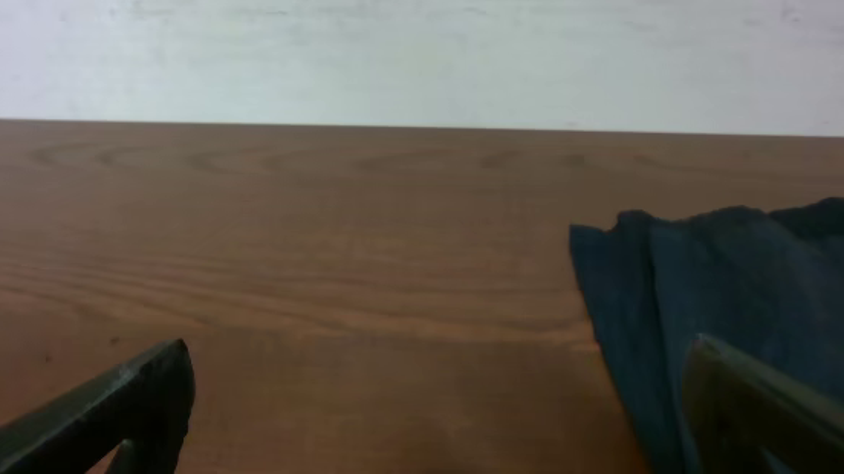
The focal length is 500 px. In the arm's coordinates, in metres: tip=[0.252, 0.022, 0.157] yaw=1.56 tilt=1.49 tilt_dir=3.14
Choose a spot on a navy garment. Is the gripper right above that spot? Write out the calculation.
Navy garment: at (795, 282)
Spot straight below the gripper: below the picture
Error right in the picture ≈ 0.238 m
Error up in the picture ≈ 0.201 m
Picture right, in the arm's axes = (cos(yaw), sin(yaw)) = (cos(1.56), sin(1.56)) = (0.011, 1.000)
Picture up, in the arm's axes = (-sin(yaw), cos(yaw)) = (-1.000, 0.011)
Move = error right × picture right + error up × picture up = 0.238 × (0.011, 1.000) + 0.201 × (-1.000, 0.011) = (-0.198, 0.240) m
New position = tip + move = (0.252, 0.022) + (-0.198, 0.240) = (0.054, 0.262) m
Length of the move = √((-0.198)² + 0.240²) = 0.311 m
Lined up (within 0.02 m)? 0.311 ≥ 0.02, so no
